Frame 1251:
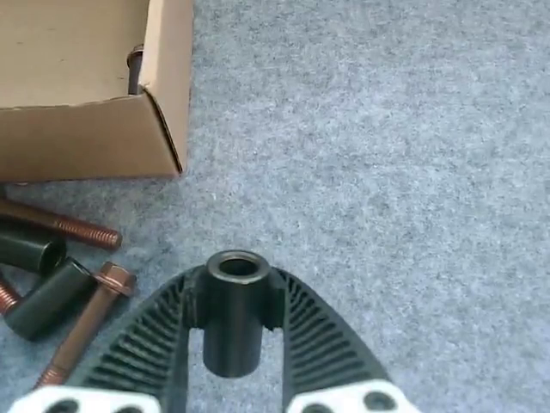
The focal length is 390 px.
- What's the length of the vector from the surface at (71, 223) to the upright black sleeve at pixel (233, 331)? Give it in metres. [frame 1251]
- 0.110 m
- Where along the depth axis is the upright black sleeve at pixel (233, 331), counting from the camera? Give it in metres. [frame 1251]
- 0.115 m
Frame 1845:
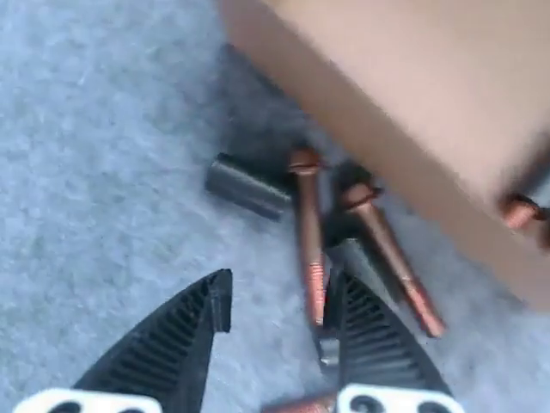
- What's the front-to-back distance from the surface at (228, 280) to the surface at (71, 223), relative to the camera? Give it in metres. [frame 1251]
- 0.072 m
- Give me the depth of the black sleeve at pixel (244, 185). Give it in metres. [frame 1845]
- 0.162 m
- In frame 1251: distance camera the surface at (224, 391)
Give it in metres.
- 0.166 m
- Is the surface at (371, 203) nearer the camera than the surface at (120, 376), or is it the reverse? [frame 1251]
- the surface at (120, 376)
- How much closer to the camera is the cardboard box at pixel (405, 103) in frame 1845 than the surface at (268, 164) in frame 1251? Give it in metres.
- 0.031 m
